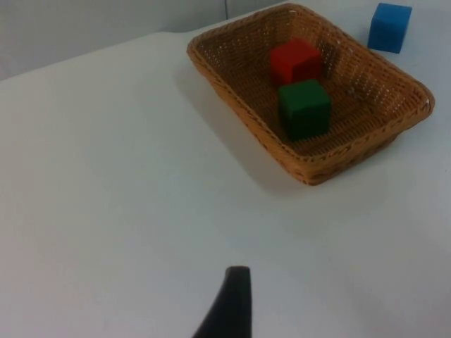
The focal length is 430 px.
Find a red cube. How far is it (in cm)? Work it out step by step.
Location: (296, 61)
Edge pixels: (270, 64), (320, 55)
Apparent span = √((320 − 270)² + (64 − 55)²) = 51 px
Real span ≈ 6.6 cm
Distance = focal length × real span ÷ apparent span = 430 × 6.6 ÷ 51 = 55.6 cm
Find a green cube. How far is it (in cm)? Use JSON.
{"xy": [303, 107], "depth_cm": 49.7}
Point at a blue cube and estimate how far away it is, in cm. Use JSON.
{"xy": [389, 27], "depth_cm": 62.3}
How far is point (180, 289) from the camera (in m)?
0.428
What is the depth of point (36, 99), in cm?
64.3
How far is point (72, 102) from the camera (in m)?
0.633
